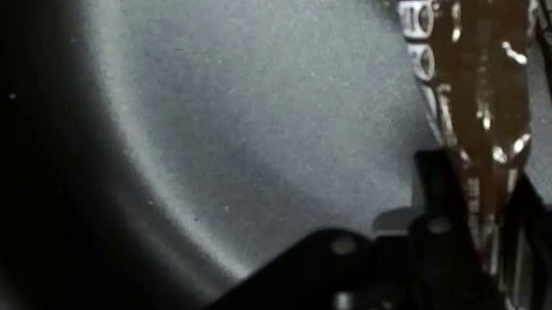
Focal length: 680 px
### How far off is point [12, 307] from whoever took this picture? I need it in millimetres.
roughly 199 mm

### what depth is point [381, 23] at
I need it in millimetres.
roughly 191 mm

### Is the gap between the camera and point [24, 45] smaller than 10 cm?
nope

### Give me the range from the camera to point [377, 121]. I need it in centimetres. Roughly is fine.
roughly 21 cm

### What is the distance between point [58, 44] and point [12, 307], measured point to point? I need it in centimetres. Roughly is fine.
roughly 8 cm

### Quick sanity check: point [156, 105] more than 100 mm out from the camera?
yep

